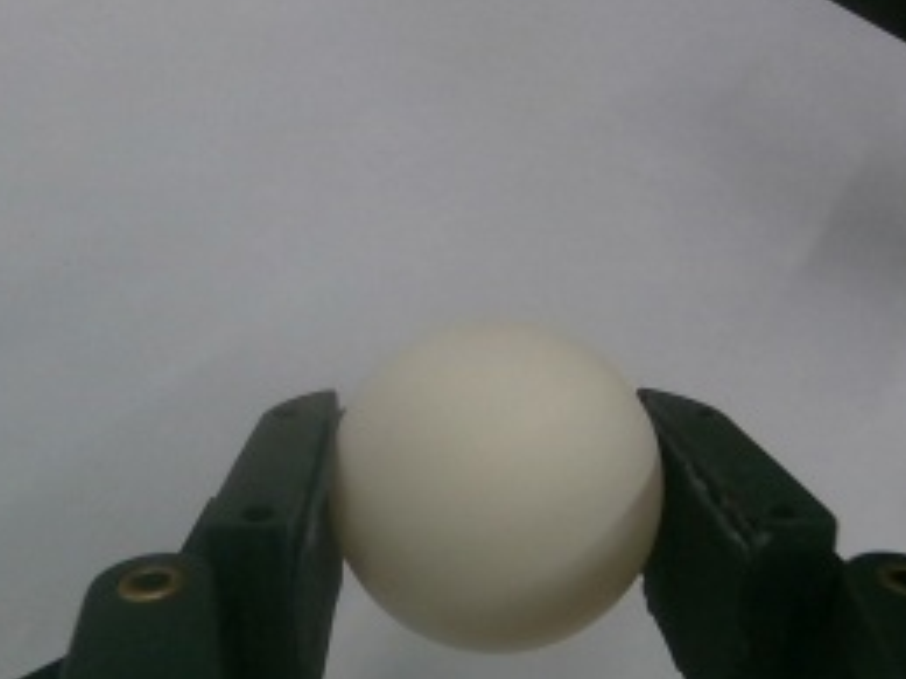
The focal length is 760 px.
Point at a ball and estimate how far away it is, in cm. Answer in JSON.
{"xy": [498, 484], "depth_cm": 7.0}
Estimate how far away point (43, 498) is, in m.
0.16
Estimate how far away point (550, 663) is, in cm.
16.9
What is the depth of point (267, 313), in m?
0.20
